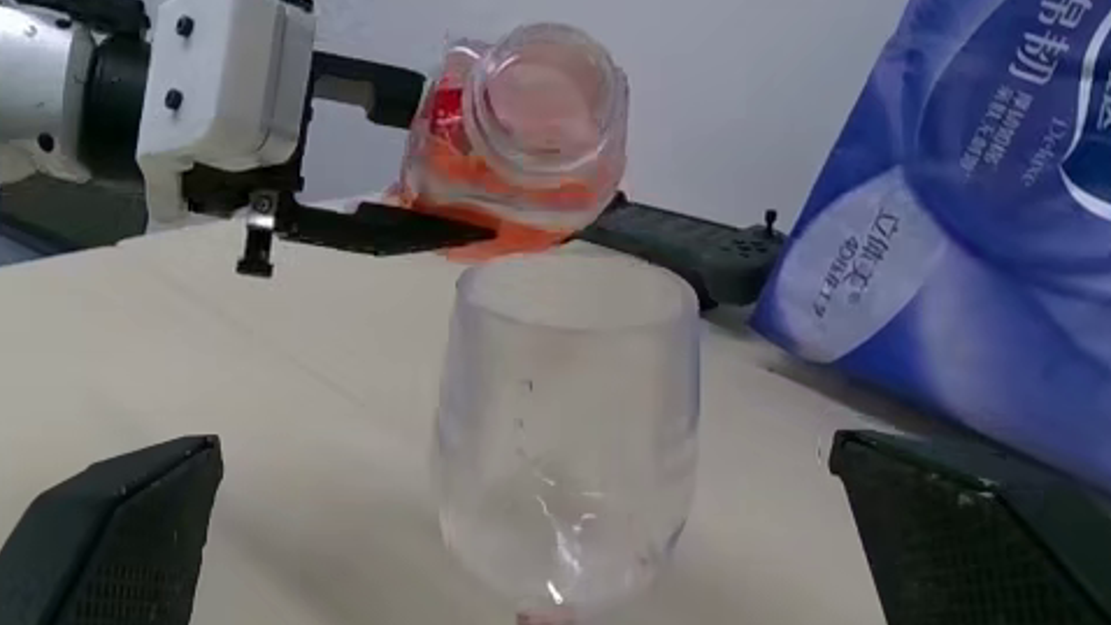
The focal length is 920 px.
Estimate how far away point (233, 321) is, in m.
0.640
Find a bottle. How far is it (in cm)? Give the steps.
Location: (519, 133)
Edge pixels: (410, 141), (624, 141)
Apparent span = 624 - 410 = 214 px
Real span ≈ 6.4 cm
Depth = focal length × real span / apparent span = 920 × 6.4 / 214 = 27.5 cm
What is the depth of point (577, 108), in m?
0.263
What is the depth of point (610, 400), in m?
0.222
